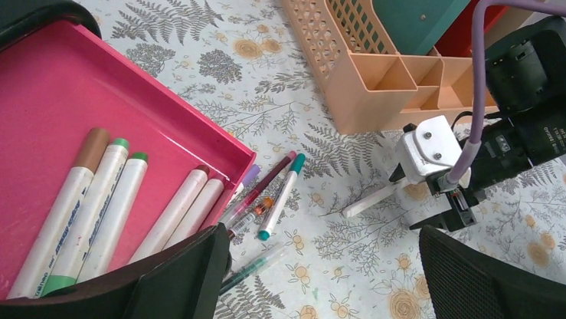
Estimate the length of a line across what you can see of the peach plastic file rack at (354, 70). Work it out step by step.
Actual size: about 22.5 cm
Edge pixels: (311, 67), (458, 57)
Apparent size = sqrt((458 - 311)^2 + (67 - 57)^2) = 147 px
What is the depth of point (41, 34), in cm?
20.1
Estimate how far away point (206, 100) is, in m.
0.415
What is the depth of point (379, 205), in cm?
43.3
